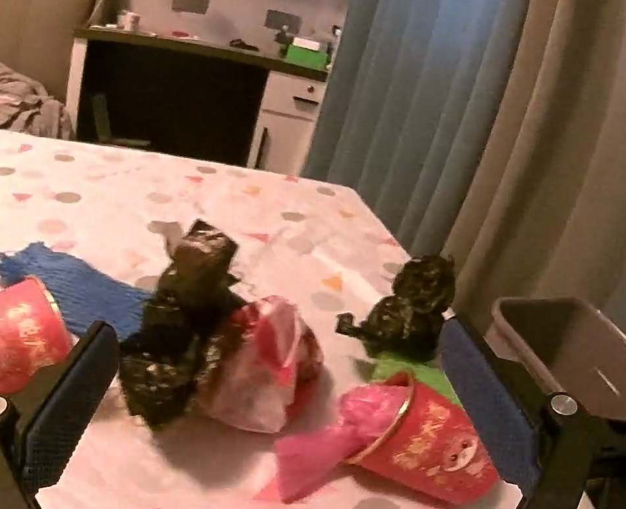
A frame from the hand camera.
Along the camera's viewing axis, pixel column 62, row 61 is 1.221 meters out.
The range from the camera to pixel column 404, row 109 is 0.832 meters.
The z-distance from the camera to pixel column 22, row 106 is 0.997 meters.
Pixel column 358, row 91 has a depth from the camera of 1.075 meters.
